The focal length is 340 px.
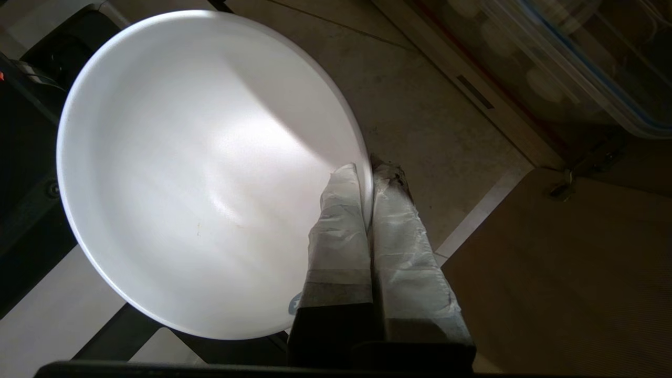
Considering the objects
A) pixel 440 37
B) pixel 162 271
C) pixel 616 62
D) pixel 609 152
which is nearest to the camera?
pixel 162 271

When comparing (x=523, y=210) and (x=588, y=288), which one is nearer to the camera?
(x=588, y=288)

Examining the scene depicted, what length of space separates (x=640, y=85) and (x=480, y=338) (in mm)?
308

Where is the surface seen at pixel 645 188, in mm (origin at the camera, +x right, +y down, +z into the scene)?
(313, -2, 338)

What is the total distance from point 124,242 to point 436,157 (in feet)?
1.870

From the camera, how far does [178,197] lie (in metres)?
0.158

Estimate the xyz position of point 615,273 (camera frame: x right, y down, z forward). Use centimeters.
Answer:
(25.0, 7.5, 29.9)

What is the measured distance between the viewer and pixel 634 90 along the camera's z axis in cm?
30.6

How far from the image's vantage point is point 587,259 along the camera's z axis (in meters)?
0.338

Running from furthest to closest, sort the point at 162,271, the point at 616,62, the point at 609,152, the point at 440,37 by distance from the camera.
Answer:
the point at 440,37 → the point at 609,152 → the point at 616,62 → the point at 162,271

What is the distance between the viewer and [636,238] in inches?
12.04

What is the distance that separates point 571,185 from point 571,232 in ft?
0.294

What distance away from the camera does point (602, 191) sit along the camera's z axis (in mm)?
386

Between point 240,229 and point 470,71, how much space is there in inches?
18.05

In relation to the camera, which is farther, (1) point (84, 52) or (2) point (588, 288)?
(1) point (84, 52)

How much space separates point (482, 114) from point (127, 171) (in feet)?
1.954

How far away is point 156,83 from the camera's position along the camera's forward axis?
0.134m

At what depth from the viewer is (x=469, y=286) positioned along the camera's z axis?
49.8cm

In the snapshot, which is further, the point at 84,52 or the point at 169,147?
the point at 84,52

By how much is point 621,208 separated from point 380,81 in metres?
0.415

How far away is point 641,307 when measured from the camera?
26.0 centimetres

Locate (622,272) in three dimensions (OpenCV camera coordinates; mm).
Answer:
(253, 73, 294)

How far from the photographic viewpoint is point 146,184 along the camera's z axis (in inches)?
5.94
